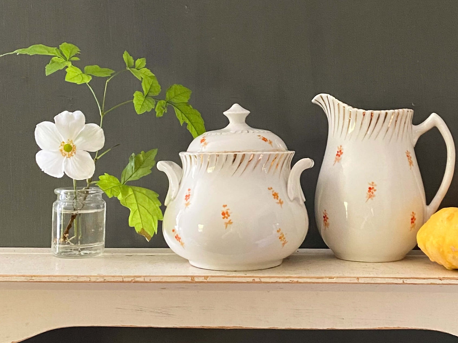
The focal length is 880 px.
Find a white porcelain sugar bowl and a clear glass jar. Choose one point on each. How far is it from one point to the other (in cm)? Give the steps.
White porcelain sugar bowl: at (235, 198), depth ≈ 76.6 cm
Clear glass jar: at (78, 222), depth ≈ 83.0 cm
Difference in the image plane ≈ 15.5 cm
Depth difference = 83.0 - 76.6 = 6.4 cm
Straight-line distance = √(difference in the image plane² + depth difference²) = √(15.5² + 6.4²) = 16.8 cm
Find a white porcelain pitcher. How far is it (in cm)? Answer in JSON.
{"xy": [374, 182], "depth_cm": 80.2}
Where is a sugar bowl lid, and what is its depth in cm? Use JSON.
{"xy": [236, 136], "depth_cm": 79.7}
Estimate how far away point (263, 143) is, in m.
0.797
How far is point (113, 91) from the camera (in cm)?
91.6
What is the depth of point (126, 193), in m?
0.825
